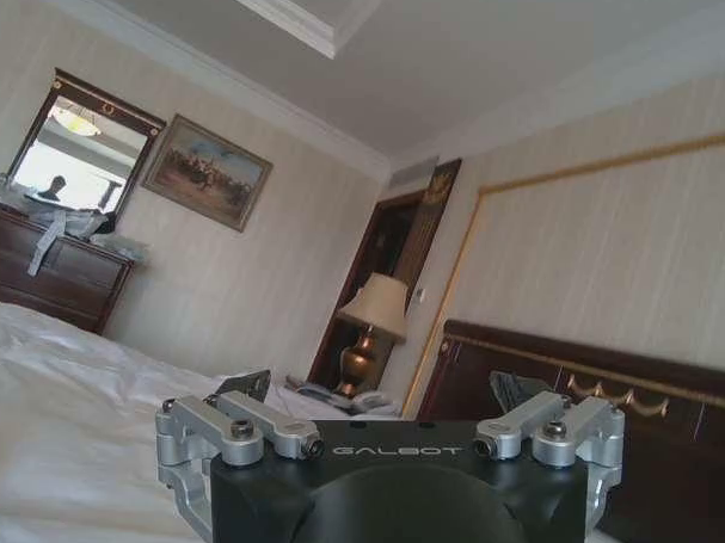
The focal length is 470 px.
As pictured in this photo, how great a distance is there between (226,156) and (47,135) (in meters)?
1.20

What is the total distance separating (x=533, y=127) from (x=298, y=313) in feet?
7.62

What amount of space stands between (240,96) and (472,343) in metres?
2.76

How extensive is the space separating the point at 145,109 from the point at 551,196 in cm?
292.0

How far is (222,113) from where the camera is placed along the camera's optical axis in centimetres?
366.6

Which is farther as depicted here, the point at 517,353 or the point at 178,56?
the point at 178,56

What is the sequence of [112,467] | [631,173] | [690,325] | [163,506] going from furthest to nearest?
1. [631,173]
2. [690,325]
3. [112,467]
4. [163,506]

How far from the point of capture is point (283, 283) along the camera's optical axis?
12.739 feet

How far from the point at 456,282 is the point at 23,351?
6.606 ft

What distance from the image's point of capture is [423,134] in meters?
3.52

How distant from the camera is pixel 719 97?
1629 mm

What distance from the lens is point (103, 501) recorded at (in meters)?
0.60

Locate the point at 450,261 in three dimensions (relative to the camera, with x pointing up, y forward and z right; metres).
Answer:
(0.056, 2.725, 0.514)

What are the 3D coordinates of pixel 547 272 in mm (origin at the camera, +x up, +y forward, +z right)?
(-5, 2013, 797)

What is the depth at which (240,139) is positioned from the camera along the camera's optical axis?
3724 millimetres

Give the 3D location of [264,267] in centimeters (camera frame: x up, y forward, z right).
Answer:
(3.0, 381.8, -80.0)

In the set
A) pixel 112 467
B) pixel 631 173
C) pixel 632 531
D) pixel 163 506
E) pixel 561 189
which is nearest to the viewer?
pixel 163 506

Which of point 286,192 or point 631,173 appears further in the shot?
point 286,192

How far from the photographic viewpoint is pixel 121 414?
3.092 feet

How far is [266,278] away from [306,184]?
0.86 meters

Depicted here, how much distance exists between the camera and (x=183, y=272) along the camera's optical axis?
357.5 centimetres

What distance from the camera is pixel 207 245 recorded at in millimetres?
3641

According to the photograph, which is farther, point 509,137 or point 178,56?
point 178,56
